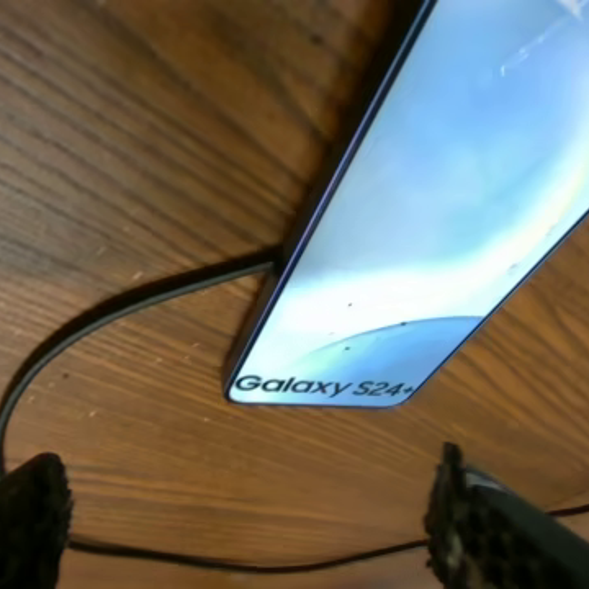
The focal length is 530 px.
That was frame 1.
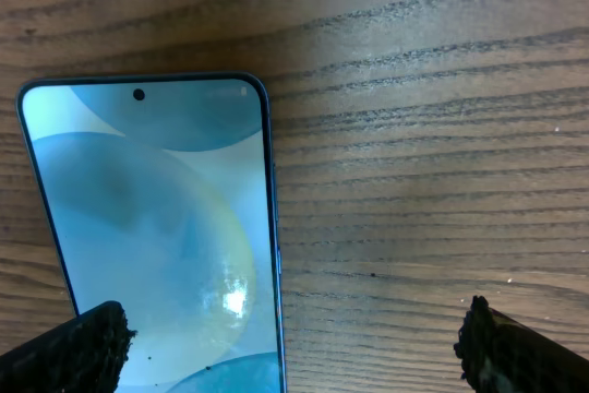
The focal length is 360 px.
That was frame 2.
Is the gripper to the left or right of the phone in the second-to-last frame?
left

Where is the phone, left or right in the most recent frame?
left

